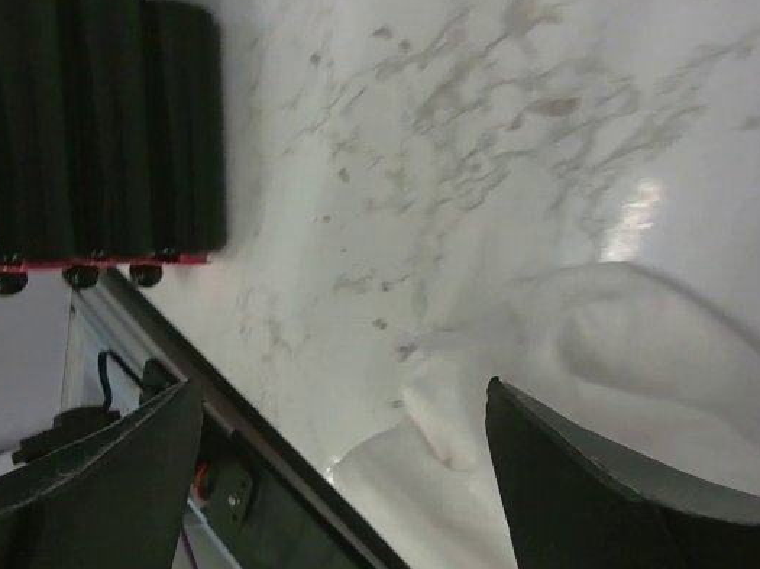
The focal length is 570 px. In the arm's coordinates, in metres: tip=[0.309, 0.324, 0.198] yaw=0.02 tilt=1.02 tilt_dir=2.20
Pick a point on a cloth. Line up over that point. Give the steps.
Cloth: pixel (607, 343)
Where the gripper would land: (591, 333)
Gap right in the image ≈ 0.005 m
Gap up in the image ≈ -0.005 m
Image right, in the arm's axes = (cos(yaw), sin(yaw)) = (cos(0.02), sin(0.02)) = (1.000, 0.020)
Image up, in the arm's axes = (-sin(yaw), cos(yaw)) = (-0.020, 1.000)
Move = gap right · image right + gap up · image up = 0.005 · (1.000, 0.020) + (-0.005) · (-0.020, 1.000) = (0.005, -0.005) m
Target = tip + move = (0.309, 0.324) + (0.005, -0.005) = (0.314, 0.319) m
Length of the move = √(0.005² + (-0.005)²) = 0.007 m
Already lined up (within 0.02 m)? 0.007 < 0.02, so yes
